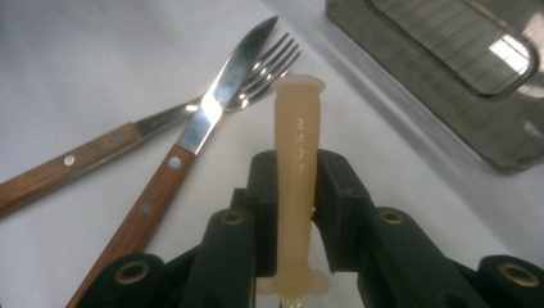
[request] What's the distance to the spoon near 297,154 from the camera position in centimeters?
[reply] That's 8.3 cm.
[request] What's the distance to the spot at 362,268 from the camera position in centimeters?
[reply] That's 7.1 cm.
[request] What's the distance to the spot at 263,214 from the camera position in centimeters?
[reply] That's 6.8 cm.
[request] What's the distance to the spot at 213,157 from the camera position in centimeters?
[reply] That's 15.7 cm.
